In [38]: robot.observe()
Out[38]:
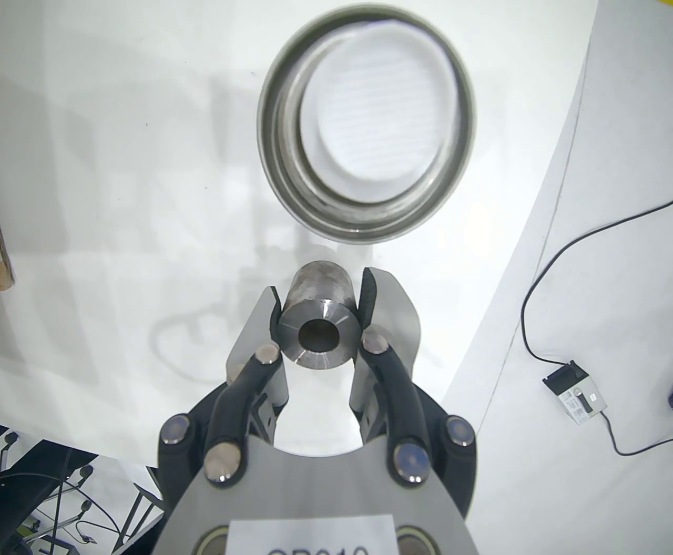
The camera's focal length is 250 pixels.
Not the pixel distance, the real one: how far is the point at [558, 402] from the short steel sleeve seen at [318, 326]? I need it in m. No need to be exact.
About 1.26 m.
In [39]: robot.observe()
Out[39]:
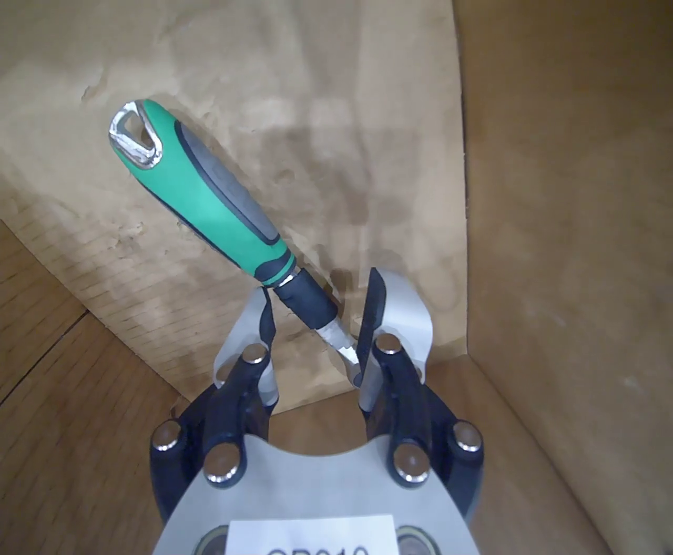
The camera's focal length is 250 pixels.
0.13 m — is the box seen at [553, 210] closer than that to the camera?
Yes.
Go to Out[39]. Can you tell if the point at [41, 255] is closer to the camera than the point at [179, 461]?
No.
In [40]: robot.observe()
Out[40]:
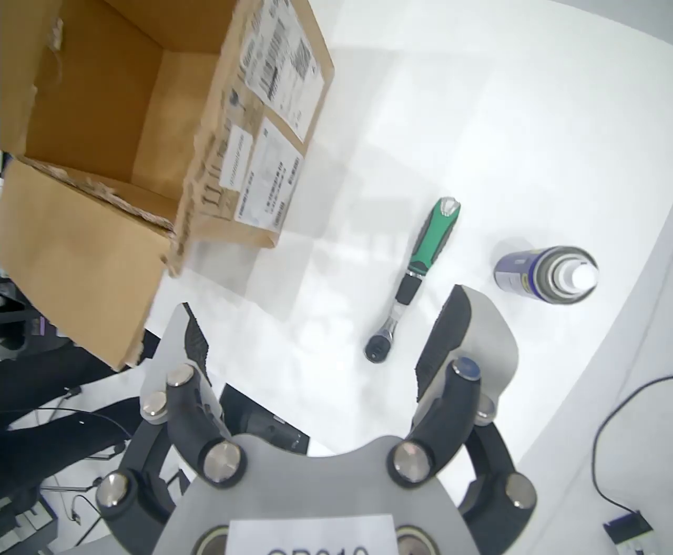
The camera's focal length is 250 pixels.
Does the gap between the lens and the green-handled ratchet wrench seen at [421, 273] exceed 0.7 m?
No.
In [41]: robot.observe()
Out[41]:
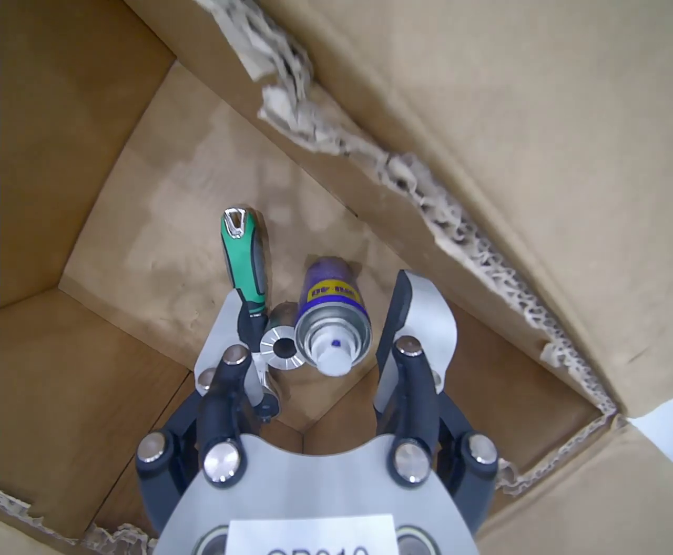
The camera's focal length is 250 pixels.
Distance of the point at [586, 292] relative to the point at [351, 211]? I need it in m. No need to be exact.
About 0.16 m.
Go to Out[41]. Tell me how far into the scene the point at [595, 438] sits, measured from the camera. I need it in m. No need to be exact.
About 0.11 m.
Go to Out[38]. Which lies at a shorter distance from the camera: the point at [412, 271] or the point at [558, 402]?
The point at [412, 271].
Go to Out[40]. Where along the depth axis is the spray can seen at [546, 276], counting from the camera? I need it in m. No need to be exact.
About 0.18 m.
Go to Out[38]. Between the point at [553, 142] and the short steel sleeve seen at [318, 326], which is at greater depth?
The point at [553, 142].
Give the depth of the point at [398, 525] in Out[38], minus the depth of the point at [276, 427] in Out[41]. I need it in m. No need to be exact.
-0.22 m.
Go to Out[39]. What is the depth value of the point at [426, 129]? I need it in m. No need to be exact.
About 0.11 m.
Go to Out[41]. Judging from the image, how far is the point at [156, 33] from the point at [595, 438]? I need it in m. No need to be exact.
About 0.31 m.
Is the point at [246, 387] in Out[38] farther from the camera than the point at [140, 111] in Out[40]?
No.
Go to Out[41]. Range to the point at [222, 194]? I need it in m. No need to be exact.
About 0.20 m.
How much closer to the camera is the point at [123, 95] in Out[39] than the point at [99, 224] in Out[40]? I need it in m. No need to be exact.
0.12 m.
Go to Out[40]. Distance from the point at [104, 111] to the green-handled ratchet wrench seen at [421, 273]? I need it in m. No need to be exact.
About 0.48 m.
